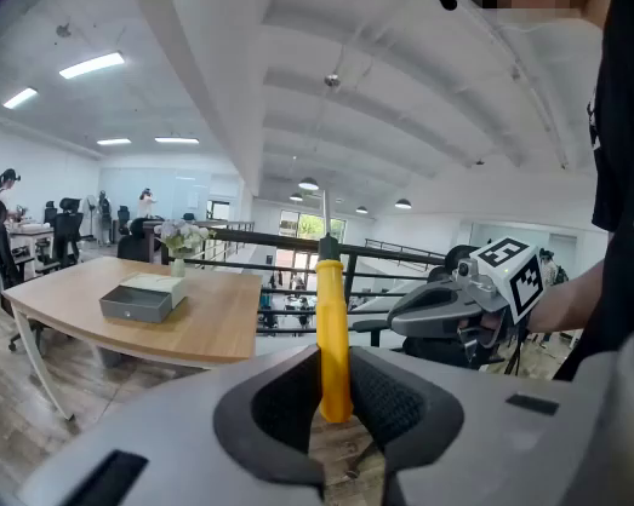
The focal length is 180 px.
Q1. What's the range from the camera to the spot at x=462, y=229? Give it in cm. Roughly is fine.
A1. Estimated at 466 cm.

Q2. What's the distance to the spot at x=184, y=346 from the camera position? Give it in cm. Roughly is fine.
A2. That's 41 cm.

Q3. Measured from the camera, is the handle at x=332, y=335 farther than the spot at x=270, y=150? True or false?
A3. False

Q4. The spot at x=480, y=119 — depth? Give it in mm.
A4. Around 2018 mm.

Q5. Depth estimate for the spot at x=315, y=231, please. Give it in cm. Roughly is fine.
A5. Somewhere near 611 cm.

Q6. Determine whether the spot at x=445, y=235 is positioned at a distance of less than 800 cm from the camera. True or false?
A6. True

